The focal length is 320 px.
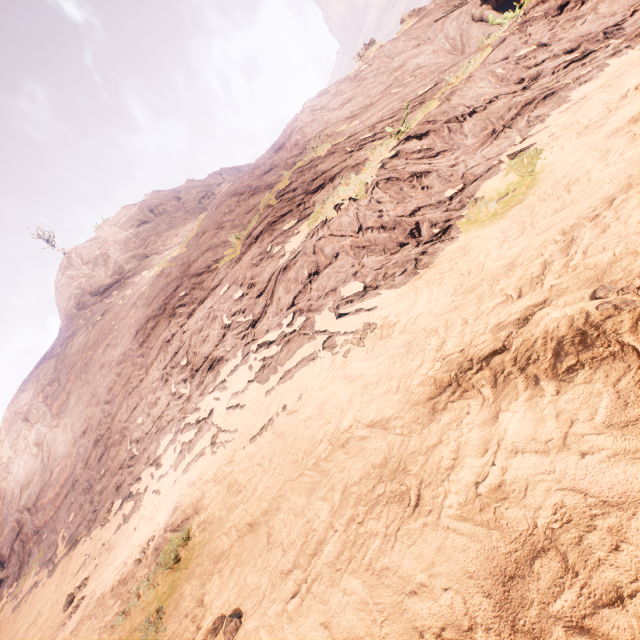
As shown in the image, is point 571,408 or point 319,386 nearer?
point 571,408

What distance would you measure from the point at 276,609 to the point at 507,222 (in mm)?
4965

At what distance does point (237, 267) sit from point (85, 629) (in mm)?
8608

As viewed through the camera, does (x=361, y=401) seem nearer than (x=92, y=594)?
Yes

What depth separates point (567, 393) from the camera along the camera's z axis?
1629 mm

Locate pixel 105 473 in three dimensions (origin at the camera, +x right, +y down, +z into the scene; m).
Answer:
(-7.90, 5.65, 11.78)

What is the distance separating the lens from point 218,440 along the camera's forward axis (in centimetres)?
593

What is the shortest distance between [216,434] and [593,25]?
11031mm

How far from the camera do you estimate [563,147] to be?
4.68 metres

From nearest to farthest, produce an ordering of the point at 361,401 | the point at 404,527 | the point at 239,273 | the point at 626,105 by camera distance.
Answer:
the point at 404,527, the point at 361,401, the point at 626,105, the point at 239,273

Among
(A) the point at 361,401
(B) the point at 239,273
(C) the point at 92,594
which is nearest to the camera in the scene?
(A) the point at 361,401

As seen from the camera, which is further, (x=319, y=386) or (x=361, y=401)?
(x=319, y=386)

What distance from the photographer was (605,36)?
19.9 feet

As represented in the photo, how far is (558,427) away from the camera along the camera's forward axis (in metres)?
1.54

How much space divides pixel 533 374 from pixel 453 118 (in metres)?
6.98

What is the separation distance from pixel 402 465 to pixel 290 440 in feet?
7.61

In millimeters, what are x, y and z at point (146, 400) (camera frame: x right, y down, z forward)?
(-6235, 2893, 11500)

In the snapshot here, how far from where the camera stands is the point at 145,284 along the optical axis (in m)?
18.0

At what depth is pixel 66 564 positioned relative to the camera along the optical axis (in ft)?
33.6

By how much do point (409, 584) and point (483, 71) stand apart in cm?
960

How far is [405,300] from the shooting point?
4.78 m

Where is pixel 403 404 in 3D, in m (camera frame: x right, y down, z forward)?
(0.75, 0.76, 2.86)

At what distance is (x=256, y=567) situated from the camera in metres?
2.62
